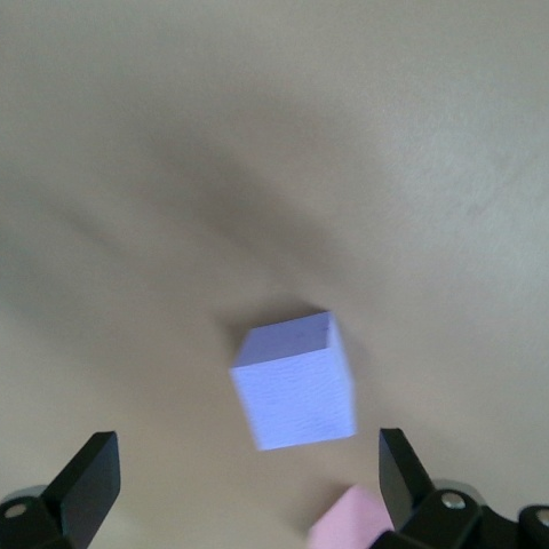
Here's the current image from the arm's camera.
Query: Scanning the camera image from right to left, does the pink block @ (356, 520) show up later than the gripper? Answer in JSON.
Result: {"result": "no"}
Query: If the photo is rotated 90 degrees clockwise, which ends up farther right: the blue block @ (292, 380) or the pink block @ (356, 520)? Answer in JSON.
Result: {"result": "the blue block"}
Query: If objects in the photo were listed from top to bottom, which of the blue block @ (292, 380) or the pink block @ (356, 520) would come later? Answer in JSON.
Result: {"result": "the pink block"}
